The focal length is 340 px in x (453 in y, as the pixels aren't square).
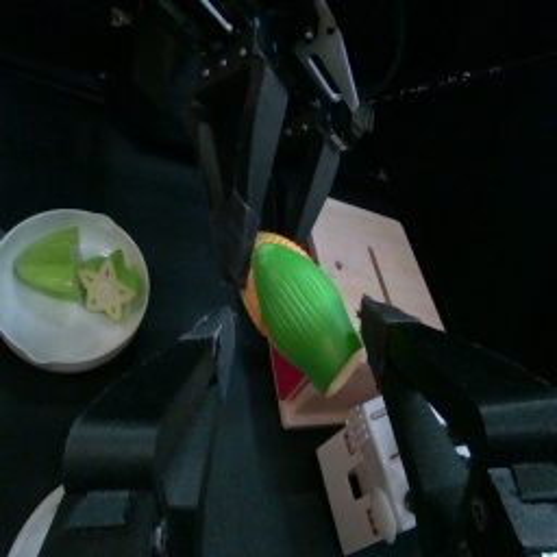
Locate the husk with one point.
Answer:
(303, 314)

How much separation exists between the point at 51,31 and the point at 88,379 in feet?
1.082

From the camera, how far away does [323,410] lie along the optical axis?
0.346m

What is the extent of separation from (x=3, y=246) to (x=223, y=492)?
0.222m

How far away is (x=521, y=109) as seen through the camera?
502 mm

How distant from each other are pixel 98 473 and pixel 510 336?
23.38 inches

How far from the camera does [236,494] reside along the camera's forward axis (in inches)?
11.16

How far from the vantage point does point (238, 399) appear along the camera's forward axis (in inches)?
12.87

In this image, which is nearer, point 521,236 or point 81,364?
point 81,364

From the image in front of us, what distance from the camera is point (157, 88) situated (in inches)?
16.53

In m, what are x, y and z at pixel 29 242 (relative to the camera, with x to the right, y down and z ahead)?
(-0.201, -0.021, 0.271)

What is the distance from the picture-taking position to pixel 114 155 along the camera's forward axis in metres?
0.400

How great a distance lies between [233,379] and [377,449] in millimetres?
145

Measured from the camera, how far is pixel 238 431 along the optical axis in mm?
311

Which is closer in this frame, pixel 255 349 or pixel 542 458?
pixel 542 458

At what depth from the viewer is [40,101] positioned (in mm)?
384

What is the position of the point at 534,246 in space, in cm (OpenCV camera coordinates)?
(36.9, -3.3, 49.1)

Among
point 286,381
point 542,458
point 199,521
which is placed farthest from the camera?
point 286,381
